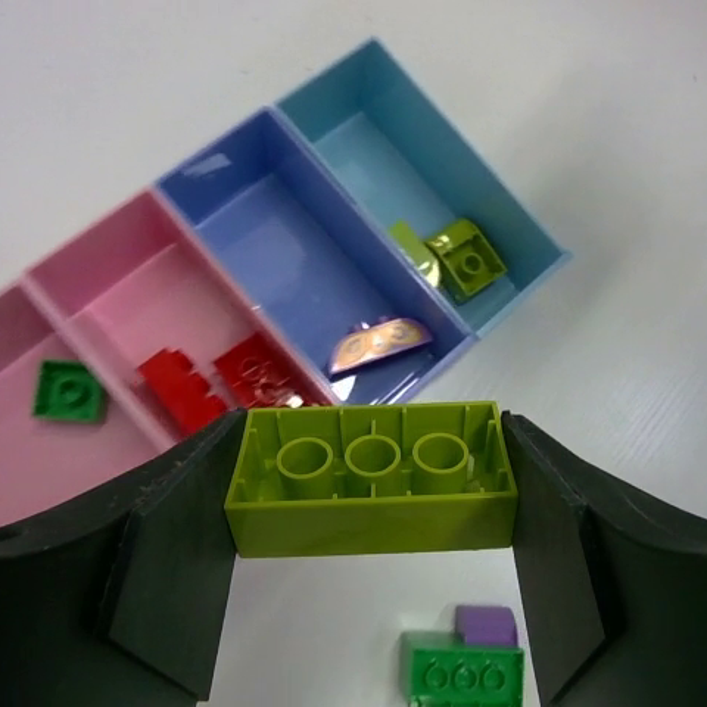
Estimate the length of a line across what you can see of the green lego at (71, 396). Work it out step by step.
Physical size ≈ 3.3 cm
Opposite edges: (69, 421), (74, 361)
Size in pixels = √((74 - 69)² + (421 - 361)²) = 60 px
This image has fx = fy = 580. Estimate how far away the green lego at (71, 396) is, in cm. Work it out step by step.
Depth = focal length · physical size / size in pixels = 580 · 3.3 / 60 = 31.9 cm
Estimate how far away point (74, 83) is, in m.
0.362
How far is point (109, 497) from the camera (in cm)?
9.1
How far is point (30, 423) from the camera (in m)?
0.320
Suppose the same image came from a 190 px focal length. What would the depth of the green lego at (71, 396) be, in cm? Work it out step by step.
Depth = focal length · physical size / size in pixels = 190 · 3.3 / 60 = 10.4 cm
